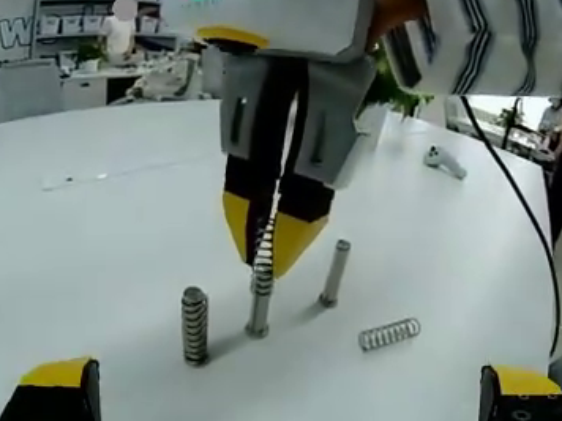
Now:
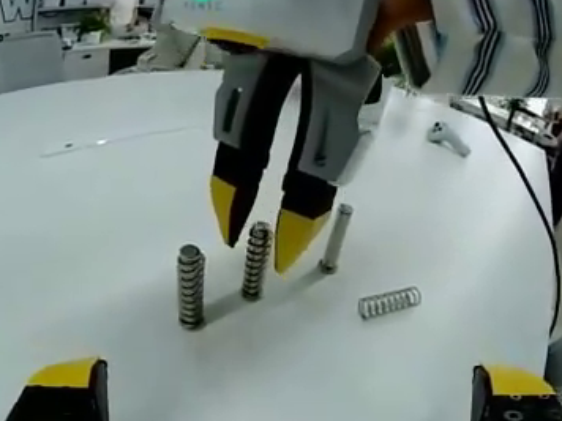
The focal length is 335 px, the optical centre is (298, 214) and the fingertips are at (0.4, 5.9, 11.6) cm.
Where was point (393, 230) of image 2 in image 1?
[392, 259]
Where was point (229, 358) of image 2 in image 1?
[234, 394]
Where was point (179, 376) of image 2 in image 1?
[184, 411]
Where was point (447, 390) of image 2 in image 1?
[448, 416]
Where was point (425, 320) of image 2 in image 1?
[425, 349]
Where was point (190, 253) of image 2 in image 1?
[193, 294]
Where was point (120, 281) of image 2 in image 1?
[124, 320]
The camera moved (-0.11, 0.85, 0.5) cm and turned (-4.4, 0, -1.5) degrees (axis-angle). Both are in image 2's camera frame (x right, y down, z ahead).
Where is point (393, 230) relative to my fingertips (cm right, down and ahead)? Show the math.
Same point in image 1: (392, 259)
Lens distortion: small
Corrected for the turn = (392, 259) rotated by (4.4, 0, 1.5) degrees = (390, 235)
Disparity in y = 235 − 230 = 5 px, too small to triangulate
Depth by eye ≈ 35.1 cm
Right of the camera ≈ 10.3 cm
Down from the camera ≈ 1.8 cm
Offset = (right, down, depth) − fingertips = (10.3, 1.8, 35.1) − (0.4, 5.9, 11.6) = (9.9, -4.1, 23.5) cm
Would the fingertips close on that exact spot? no
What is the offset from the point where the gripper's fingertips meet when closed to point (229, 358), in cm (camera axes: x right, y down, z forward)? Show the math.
Same point in image 1: (234, 394)
Lens distortion: too large to triangulate
Depth by eye ≈ 18.2 cm
Right of the camera ≈ -4.1 cm
Down from the camera ≈ 8.5 cm
Offset = (right, down, depth) − fingertips = (-4.1, 8.5, 18.2) − (0.4, 5.9, 11.6) = (-4.5, 2.6, 6.6) cm
Would the fingertips close on that exact spot? no
